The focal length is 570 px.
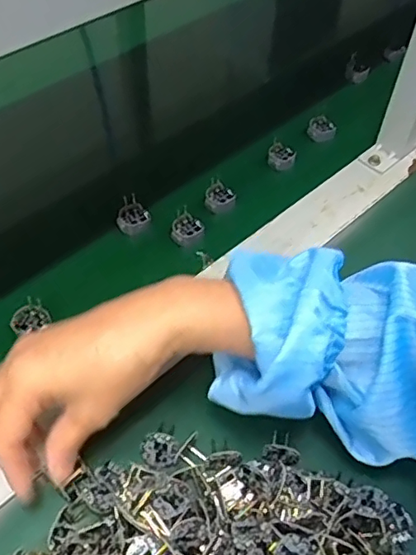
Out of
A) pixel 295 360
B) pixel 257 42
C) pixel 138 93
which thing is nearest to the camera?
pixel 295 360

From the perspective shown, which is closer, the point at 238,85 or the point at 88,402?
the point at 88,402

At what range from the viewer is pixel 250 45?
1031 millimetres

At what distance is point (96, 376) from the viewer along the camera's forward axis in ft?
1.018

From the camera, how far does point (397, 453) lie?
0.350m

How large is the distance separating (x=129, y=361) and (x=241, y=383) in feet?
0.238

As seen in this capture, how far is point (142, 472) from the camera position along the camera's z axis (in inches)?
14.20

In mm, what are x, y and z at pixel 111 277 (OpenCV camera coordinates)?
(-106, 0, 628)

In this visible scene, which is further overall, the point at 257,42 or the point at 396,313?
the point at 257,42

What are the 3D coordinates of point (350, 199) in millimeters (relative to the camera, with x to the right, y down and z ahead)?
(132, -73, 528)

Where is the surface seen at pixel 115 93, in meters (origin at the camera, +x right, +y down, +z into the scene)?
(-0.141, -0.282, 0.869)

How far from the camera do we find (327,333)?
0.326 metres

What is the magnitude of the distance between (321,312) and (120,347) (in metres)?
0.114

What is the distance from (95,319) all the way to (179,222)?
19.7 cm

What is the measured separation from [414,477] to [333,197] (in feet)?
0.849

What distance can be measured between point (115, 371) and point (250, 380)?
8.1 centimetres

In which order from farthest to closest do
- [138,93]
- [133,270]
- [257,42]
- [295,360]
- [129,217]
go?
1. [257,42]
2. [138,93]
3. [133,270]
4. [129,217]
5. [295,360]

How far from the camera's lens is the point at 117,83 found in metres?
0.857

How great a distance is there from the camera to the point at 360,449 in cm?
36.3

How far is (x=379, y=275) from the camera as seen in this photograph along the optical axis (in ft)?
1.226

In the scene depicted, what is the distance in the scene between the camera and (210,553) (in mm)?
331

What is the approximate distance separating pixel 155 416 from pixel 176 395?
0.020 metres

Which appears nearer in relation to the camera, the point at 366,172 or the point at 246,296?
the point at 246,296
